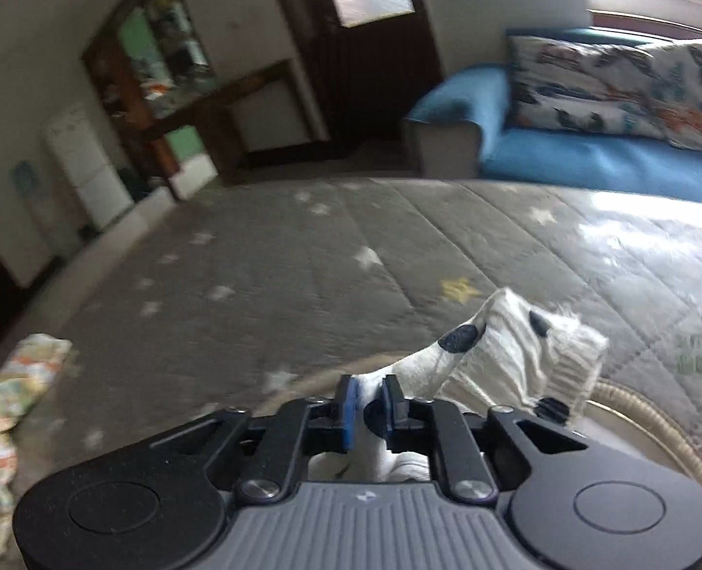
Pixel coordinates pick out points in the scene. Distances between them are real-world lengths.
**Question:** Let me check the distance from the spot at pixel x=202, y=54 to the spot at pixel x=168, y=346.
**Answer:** Around 282.8 cm.

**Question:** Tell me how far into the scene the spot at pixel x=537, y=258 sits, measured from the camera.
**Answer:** Around 23.9 cm.

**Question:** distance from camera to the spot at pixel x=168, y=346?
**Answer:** Around 30.2 cm.

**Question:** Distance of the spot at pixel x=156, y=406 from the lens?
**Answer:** Around 25.0 cm.

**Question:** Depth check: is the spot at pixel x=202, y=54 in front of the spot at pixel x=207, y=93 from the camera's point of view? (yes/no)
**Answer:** No.

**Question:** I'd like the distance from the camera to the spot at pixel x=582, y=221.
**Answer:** Around 25.2 cm.

